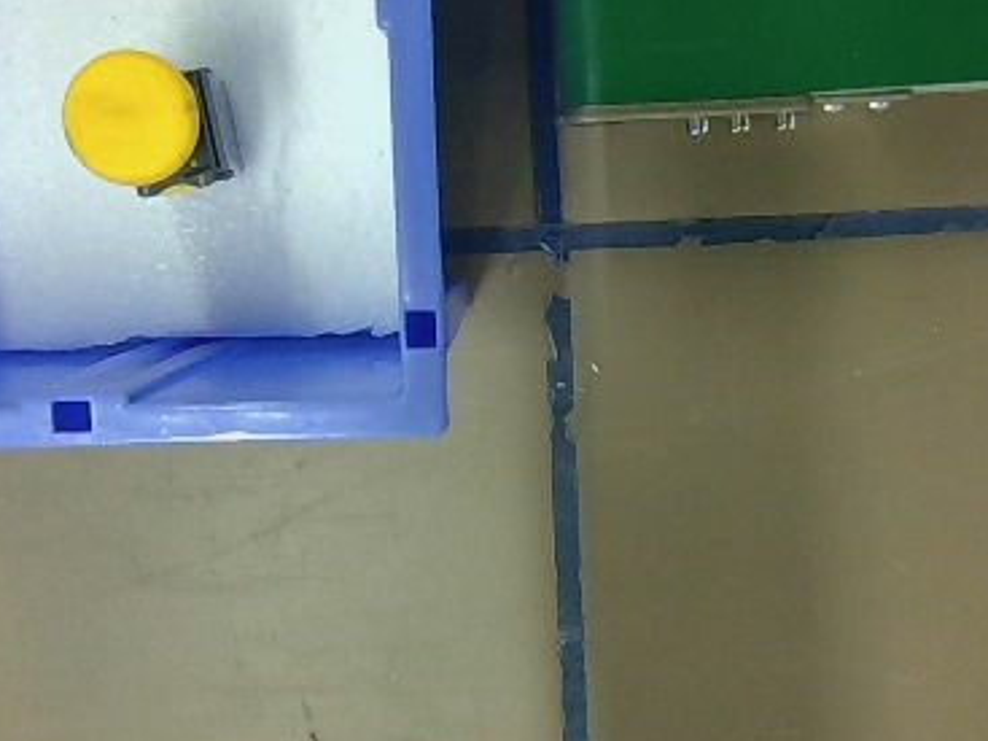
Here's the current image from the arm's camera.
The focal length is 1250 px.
the yellow button physical width:
3.9 centimeters
